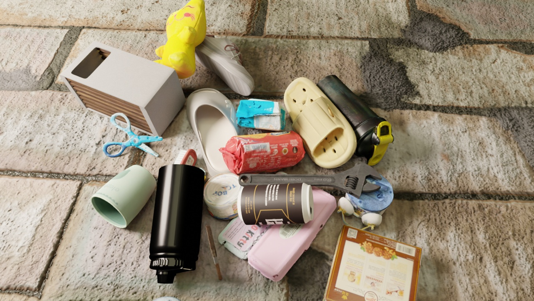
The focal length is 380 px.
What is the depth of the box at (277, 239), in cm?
72.8
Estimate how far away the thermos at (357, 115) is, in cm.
84.3
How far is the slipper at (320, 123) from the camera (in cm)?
82.4
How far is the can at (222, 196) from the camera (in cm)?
75.0
